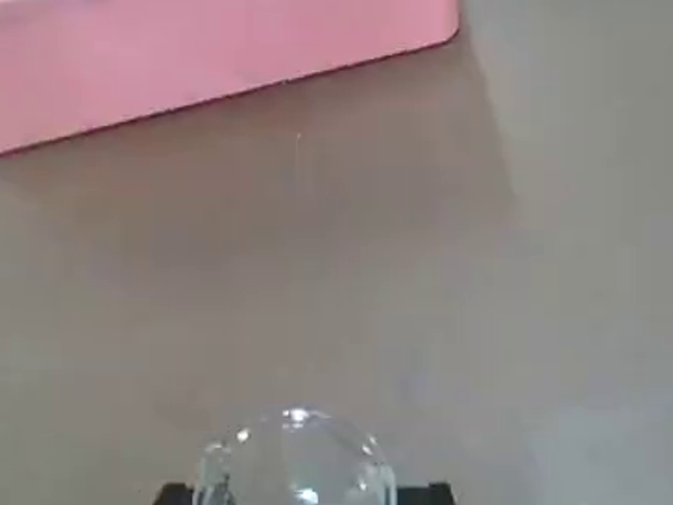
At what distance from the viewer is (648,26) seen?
361mm

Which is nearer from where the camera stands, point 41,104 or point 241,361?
point 241,361

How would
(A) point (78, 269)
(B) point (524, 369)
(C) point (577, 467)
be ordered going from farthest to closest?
1. (A) point (78, 269)
2. (B) point (524, 369)
3. (C) point (577, 467)

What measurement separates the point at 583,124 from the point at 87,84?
0.826ft

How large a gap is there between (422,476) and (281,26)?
22.5 centimetres

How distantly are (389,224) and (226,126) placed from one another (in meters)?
0.116

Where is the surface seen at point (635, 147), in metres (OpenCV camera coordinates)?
(0.138, -0.048, 0.328)

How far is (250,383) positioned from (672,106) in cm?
23.4

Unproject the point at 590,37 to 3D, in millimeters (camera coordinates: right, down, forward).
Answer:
(130, -109, 366)

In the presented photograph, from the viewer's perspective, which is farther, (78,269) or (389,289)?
(78,269)

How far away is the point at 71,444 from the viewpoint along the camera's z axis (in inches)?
12.67

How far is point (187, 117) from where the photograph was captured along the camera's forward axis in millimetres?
406

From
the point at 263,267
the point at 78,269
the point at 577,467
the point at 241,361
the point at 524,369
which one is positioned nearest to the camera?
the point at 577,467

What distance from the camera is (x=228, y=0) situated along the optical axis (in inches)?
13.44

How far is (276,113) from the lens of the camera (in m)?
0.391

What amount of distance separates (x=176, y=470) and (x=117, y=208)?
0.493 feet

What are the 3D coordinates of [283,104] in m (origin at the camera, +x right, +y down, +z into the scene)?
(-0.028, -0.080, 0.393)

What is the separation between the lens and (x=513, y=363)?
0.957 feet

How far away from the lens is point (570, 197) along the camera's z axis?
324 mm

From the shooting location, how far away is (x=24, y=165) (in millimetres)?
418

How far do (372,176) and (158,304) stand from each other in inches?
4.79

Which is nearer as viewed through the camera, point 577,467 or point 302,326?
point 577,467

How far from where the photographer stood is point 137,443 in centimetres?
31.4
